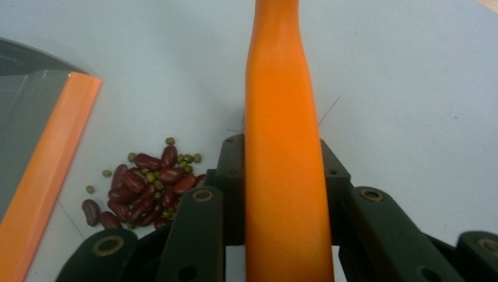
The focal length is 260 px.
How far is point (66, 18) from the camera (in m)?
0.18
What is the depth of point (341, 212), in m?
0.08
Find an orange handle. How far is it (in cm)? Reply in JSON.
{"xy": [288, 229], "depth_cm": 6.7}
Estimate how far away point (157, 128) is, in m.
0.15
